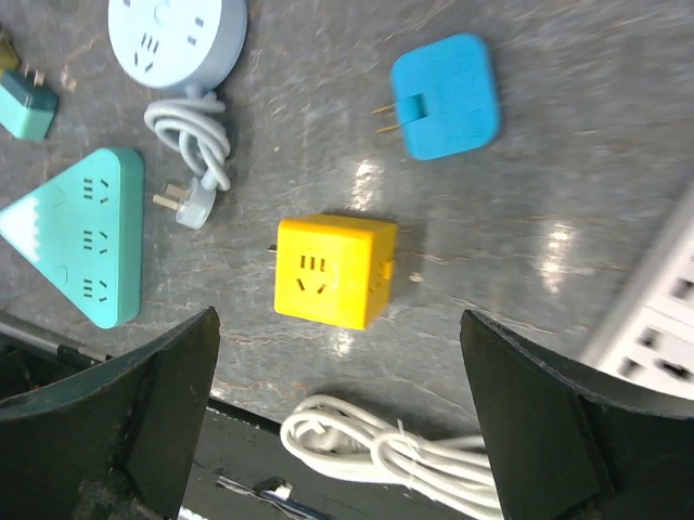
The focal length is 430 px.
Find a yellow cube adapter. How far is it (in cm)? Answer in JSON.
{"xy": [333, 259], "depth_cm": 24.2}
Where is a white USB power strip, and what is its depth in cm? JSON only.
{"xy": [642, 346], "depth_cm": 22.1}
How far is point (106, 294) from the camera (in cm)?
35.2
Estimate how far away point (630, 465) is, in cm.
6.1
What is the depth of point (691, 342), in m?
0.213
